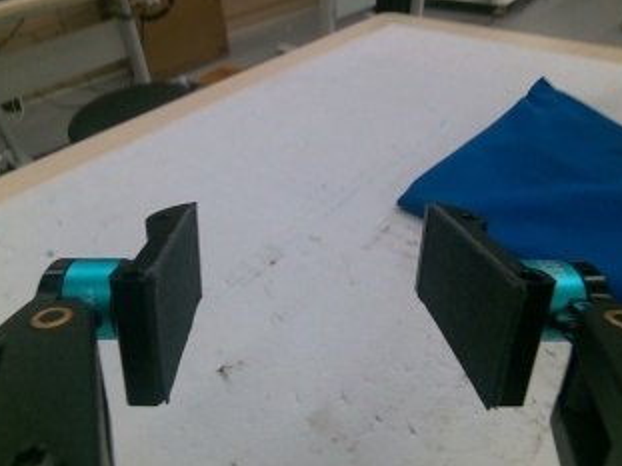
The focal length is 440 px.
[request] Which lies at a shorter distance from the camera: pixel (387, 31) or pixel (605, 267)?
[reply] Should be pixel (605, 267).
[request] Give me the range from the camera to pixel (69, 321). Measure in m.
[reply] That's 0.064 m.
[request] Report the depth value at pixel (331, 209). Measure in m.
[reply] The camera is 0.300 m from pixel (331, 209).
